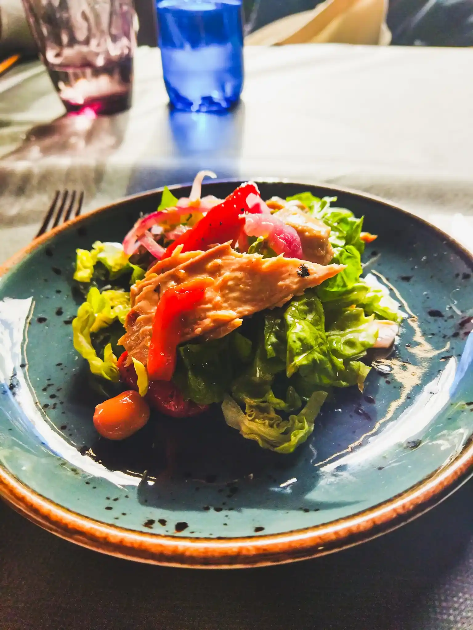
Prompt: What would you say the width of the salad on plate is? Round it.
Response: 14 cm

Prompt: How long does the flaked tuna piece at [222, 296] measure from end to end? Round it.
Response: 10 cm

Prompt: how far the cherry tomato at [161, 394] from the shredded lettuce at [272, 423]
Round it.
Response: 5 cm

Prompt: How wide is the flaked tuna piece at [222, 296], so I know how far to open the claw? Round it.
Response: 4 cm

